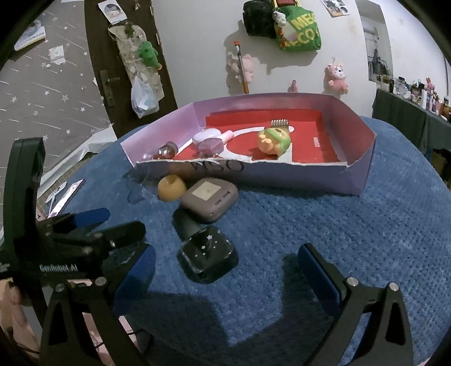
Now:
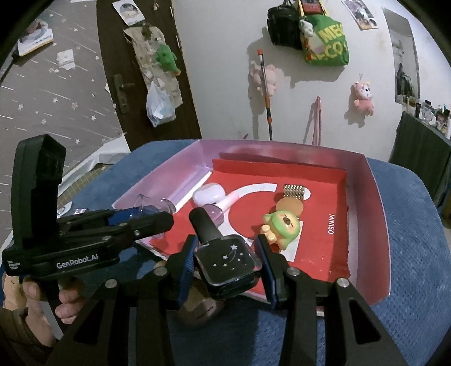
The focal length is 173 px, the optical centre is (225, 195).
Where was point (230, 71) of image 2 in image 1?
[209, 63]
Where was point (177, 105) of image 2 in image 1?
[160, 98]
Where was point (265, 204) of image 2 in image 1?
[256, 137]
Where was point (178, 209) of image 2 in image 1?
[179, 151]
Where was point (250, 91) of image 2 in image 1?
[228, 81]
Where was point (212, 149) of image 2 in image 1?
[204, 110]
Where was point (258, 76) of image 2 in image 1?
[236, 65]
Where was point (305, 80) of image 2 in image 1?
[280, 66]
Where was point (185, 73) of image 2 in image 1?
[165, 69]
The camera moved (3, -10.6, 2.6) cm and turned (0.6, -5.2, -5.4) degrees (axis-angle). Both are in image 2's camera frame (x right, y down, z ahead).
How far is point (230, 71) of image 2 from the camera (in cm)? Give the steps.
Same point in image 1: (209, 63)
Lens distortion: too large to triangulate
Depth by eye ≈ 112.0 cm
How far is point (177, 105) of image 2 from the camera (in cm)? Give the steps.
Same point in image 1: (160, 98)
Lens distortion: too large to triangulate
Depth by eye ≈ 120.2 cm
